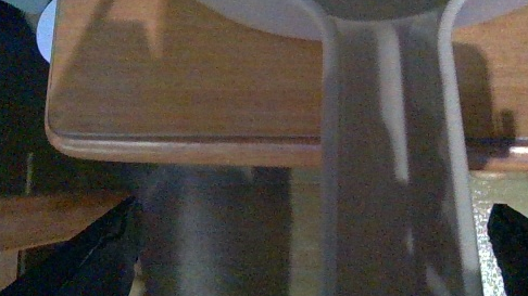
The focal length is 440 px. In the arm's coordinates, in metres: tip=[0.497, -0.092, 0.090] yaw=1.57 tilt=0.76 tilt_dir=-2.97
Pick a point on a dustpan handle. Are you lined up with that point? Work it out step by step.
Dustpan handle: at (397, 218)
Going straight down, the gripper lands at: (314, 216)
Offset right in the picture ~ 0.018 m
Offset up in the picture ~ 0.000 m
Picture right, in the arm's axes = (cos(yaw), sin(yaw)) = (cos(1.57), sin(1.57)) = (0.001, 1.000)
Picture up, in the arm's axes = (-sin(yaw), cos(yaw)) = (-1.000, 0.001)
Move = offset right * picture right + offset up * picture up = 0.018 * (0.001, 1.000) + 0.000 * (-1.000, 0.001) = (0.000, 0.018) m
New position = tip + move = (0.497, -0.092) + (0.000, 0.018) = (0.497, -0.074) m
Distance to move = sqrt(0.000**2 + 0.018**2) = 0.018 m
Lined up (within 0.02 m)? 0.018 < 0.02, so yes
